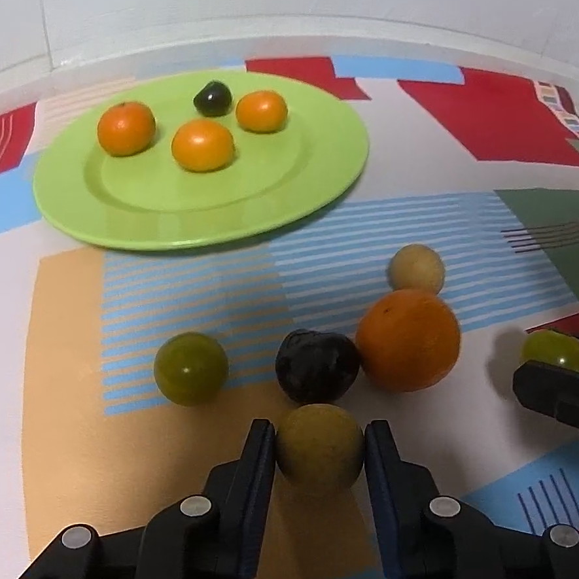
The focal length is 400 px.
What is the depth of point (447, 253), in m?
0.21
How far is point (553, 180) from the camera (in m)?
0.28
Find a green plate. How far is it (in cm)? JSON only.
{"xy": [140, 203], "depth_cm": 20.3}
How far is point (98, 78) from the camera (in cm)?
27.8
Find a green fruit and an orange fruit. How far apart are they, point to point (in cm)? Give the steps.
Green fruit: at (191, 365), depth ≈ 13.3 cm
Orange fruit: at (409, 338), depth ≈ 13.7 cm
Gap across the image ≈ 7.6 cm
Depth gap = 13.7 - 13.3 = 0.4 cm
Total distance = √(gap across the image² + depth gap²) = √(7.6² + 0.4²) = 7.6 cm
